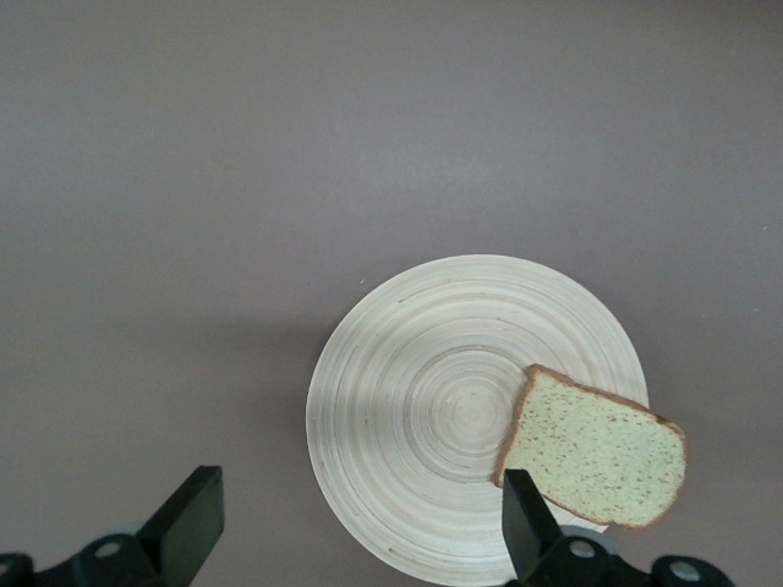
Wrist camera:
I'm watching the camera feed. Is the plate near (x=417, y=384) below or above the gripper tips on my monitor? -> Above.
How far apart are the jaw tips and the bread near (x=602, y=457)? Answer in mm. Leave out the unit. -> 310
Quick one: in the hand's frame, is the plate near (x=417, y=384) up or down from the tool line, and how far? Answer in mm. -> down 41
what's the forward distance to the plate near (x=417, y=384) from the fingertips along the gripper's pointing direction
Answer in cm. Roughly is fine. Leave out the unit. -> 27
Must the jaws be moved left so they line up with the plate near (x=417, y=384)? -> No.
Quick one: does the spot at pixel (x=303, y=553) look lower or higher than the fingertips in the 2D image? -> Lower.
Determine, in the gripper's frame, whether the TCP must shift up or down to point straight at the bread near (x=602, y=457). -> down
